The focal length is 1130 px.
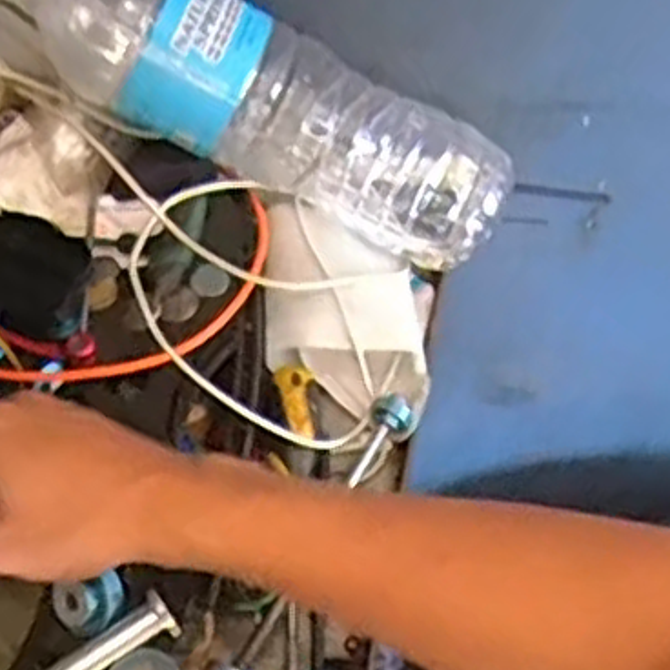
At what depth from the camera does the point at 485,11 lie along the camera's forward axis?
2.159 ft

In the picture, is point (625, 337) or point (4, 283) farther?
point (625, 337)

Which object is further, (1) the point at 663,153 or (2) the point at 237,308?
(1) the point at 663,153

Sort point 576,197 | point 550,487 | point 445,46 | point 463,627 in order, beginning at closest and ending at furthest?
point 463,627
point 445,46
point 576,197
point 550,487

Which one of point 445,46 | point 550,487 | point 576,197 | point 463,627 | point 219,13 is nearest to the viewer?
point 463,627

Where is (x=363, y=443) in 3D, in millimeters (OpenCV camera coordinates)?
(16, 64, 661)

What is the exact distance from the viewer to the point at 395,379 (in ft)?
2.201

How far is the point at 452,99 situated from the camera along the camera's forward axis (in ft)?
2.306

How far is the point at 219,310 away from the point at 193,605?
172 mm

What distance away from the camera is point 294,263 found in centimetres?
66.4

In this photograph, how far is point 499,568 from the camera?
0.430 m

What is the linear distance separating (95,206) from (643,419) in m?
0.509

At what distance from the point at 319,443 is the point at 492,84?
244 mm

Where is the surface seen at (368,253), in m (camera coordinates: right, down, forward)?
(0.020, -0.049, 0.688)

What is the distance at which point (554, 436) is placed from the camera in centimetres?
98.1

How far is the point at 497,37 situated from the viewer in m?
0.671

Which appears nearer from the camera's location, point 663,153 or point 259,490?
point 259,490

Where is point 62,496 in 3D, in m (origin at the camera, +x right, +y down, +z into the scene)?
(-0.112, 0.066, 0.456)

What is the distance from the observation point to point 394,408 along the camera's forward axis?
0.646 metres

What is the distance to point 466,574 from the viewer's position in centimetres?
43.3

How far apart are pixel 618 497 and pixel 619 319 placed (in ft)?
0.827

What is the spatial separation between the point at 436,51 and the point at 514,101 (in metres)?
0.060

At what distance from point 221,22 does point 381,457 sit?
259 millimetres
